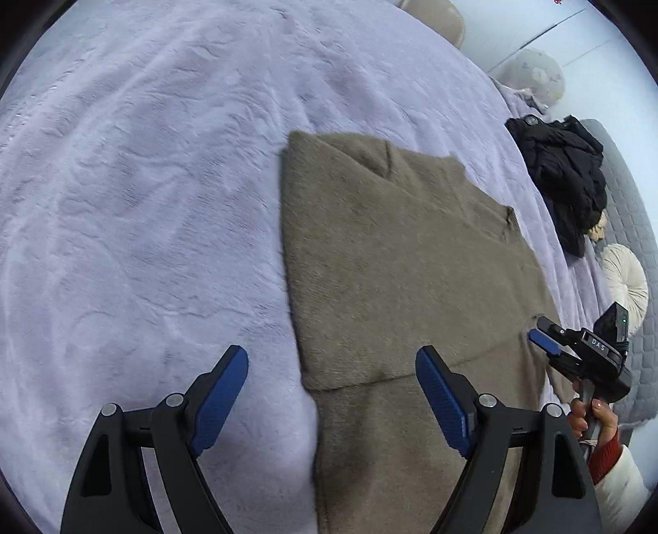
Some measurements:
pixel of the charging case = Not in frame
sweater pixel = x=395, y=262
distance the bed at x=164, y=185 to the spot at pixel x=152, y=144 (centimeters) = 3.0
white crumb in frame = No
